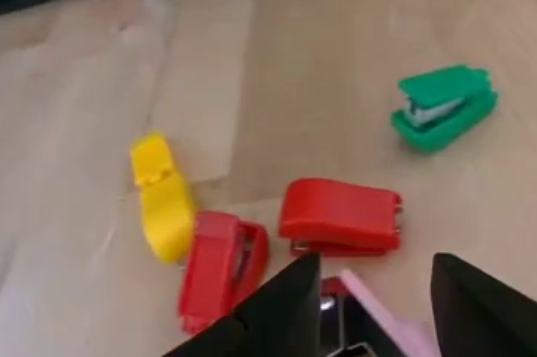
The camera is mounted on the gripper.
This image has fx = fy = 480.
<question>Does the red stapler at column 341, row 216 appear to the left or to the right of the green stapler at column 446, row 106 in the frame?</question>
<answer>left</answer>
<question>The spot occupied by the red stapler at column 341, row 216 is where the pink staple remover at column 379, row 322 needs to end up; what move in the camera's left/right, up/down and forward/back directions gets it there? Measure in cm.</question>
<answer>1.0 left, 2.9 up, 1.6 forward</answer>
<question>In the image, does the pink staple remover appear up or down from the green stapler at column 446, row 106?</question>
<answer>down</answer>
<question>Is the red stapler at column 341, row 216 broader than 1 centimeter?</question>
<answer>yes</answer>
